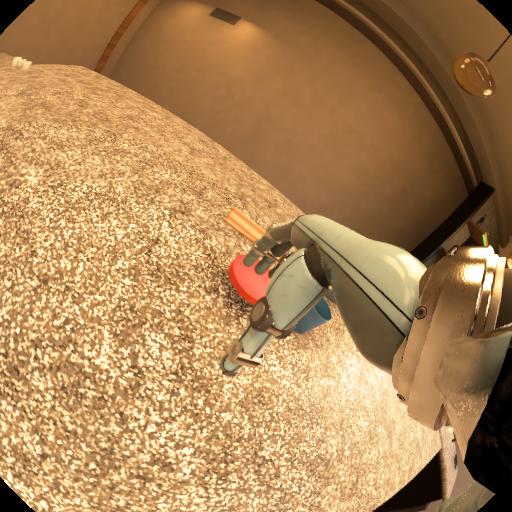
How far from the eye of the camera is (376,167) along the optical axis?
311.0 centimetres

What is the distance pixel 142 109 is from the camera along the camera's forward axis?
27.39 inches

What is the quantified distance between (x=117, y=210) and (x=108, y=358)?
0.258 m

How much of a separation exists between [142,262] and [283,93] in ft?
12.002

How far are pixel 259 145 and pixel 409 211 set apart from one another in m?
3.395

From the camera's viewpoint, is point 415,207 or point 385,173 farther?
point 415,207

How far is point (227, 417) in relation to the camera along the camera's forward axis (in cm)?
21.3

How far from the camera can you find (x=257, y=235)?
57.6 centimetres

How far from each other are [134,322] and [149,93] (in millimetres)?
4506

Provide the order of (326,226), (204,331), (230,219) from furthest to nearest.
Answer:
(230,219), (204,331), (326,226)

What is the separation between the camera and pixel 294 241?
135 mm

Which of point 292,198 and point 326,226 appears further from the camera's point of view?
point 292,198

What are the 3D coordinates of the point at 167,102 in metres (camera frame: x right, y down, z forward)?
(-1.666, -2.890, 2.816)

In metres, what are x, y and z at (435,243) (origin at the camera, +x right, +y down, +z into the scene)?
(2.393, -0.167, 1.970)

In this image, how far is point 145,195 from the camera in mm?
384

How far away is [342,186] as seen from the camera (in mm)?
3441

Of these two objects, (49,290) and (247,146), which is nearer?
(49,290)

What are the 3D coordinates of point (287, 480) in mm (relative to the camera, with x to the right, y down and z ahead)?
(48, 342, 170)

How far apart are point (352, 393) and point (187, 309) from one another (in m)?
0.464

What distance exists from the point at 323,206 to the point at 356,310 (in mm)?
3996

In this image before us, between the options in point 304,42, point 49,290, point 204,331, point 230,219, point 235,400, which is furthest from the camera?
point 304,42

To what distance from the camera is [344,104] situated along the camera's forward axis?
257.7 centimetres

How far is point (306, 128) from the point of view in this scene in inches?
115.99
